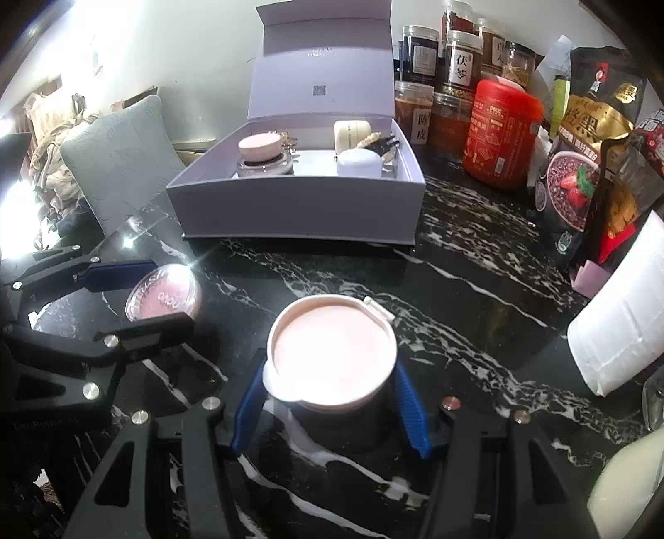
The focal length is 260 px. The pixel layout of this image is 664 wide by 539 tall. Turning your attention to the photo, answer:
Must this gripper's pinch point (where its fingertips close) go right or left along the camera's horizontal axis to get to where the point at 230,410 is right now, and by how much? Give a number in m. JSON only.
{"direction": "left", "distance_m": 0.034}

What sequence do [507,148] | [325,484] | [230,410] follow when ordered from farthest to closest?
[507,148] > [325,484] > [230,410]

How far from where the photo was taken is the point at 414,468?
102 millimetres

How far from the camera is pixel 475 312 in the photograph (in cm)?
16.3

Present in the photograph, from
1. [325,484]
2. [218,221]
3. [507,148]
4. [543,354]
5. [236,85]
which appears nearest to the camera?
[325,484]

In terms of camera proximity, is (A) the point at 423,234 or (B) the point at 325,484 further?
(A) the point at 423,234

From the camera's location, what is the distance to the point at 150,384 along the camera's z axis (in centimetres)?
13.1

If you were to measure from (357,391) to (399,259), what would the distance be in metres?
0.13

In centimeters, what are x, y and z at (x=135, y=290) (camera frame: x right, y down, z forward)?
(-12.5, 0.2, 12.9)

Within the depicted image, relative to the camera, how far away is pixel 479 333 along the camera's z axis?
0.498 feet

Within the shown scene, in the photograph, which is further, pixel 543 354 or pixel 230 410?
pixel 543 354

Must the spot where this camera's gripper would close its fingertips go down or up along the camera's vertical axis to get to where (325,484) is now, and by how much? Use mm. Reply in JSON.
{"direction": "down", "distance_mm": 62}

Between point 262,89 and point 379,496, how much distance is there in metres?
0.48

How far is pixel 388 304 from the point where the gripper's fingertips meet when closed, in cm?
6.1

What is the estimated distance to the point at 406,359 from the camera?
0.10m

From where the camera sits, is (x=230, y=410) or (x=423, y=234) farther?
(x=423, y=234)

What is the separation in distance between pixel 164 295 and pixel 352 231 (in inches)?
5.83

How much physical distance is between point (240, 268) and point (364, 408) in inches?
5.48

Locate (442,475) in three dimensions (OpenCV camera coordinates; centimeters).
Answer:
(2.8, 4.7, 4.6)

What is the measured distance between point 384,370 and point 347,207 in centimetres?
13.0

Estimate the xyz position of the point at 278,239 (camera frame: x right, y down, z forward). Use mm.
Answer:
(-45, -41, 216)

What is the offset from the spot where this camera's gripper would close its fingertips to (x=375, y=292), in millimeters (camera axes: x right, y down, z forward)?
(31, -33, 48)

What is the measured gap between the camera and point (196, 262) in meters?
0.20

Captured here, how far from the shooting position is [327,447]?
11.3 centimetres

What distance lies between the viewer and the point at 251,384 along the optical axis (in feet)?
0.29

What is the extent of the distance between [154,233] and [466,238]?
0.33 metres

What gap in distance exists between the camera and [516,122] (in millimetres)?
202
